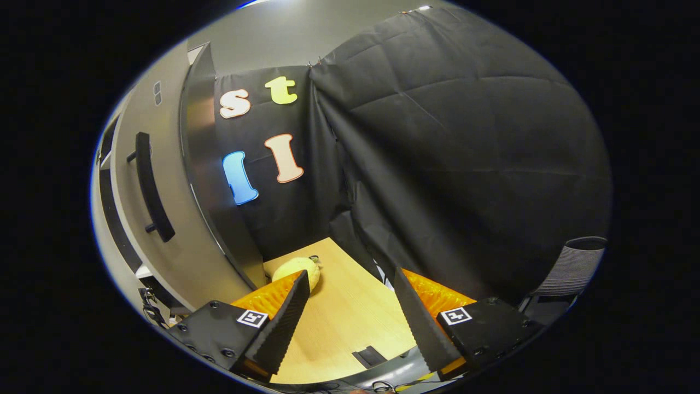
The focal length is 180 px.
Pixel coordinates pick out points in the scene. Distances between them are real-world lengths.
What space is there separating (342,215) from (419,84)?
2.986ft

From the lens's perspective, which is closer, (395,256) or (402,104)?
(402,104)

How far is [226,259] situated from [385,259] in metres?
0.803

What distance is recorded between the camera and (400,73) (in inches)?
20.08

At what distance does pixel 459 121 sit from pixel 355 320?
30.26 inches

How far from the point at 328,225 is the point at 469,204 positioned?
0.842 metres

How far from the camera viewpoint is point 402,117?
598mm

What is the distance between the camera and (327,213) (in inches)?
43.27

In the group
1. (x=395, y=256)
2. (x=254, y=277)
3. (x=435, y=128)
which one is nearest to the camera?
(x=254, y=277)

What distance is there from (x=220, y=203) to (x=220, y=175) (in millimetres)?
132

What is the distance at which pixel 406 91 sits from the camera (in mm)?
534

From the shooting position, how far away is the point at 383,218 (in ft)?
3.046

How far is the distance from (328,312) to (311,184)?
830mm

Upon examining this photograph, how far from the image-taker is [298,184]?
3.294 feet

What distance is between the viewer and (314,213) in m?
1.086

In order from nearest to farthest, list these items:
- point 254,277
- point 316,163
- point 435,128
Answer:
1. point 254,277
2. point 435,128
3. point 316,163

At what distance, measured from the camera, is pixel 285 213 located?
3.147 ft

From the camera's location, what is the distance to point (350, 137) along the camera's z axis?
0.883m

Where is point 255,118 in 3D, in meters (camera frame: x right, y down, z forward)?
(-0.559, -0.547, 0.802)

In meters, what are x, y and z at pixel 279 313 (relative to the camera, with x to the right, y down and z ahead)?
(-0.041, 0.073, 0.075)

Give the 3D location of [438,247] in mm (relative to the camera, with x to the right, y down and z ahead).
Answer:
(379, 228, 670)

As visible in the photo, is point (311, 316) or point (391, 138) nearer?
point (311, 316)

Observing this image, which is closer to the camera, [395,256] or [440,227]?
[440,227]
